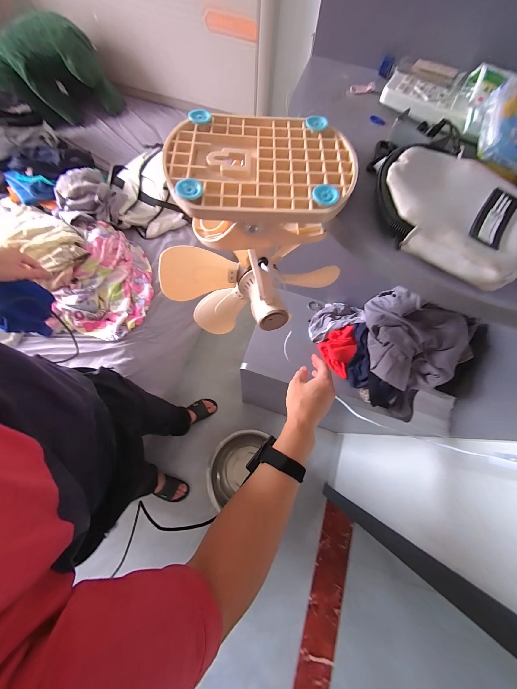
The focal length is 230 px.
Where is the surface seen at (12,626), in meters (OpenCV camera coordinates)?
(-0.150, 0.172, 0.141)

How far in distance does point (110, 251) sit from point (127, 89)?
1112 millimetres

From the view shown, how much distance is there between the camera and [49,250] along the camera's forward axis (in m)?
0.757

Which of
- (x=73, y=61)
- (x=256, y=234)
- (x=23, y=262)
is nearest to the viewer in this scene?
(x=256, y=234)

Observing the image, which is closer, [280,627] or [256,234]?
[256,234]

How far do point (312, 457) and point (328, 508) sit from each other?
0.728 feet

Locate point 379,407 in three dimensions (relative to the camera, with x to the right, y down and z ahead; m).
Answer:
(0.294, 0.154, 0.563)

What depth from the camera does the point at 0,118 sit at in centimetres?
86.6

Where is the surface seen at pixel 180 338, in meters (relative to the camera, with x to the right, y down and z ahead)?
(-0.344, -0.026, 1.027)

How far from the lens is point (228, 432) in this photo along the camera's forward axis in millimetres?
1160

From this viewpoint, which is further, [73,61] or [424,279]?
[73,61]

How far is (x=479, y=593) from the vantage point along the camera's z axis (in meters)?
0.385

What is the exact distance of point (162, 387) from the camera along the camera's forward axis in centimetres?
97.0

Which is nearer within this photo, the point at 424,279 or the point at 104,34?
the point at 424,279

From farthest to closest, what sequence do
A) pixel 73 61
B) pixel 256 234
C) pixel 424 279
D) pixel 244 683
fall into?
pixel 73 61
pixel 244 683
pixel 256 234
pixel 424 279

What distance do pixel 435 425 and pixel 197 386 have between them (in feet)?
3.357

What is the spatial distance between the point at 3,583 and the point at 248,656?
1263 mm

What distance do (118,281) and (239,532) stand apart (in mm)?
881

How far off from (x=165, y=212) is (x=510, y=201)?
43.14 inches

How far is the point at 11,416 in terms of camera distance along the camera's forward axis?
0.731 ft

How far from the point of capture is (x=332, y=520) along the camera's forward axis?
3.586ft

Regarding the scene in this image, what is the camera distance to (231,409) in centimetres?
119.9

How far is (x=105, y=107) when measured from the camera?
1164 mm
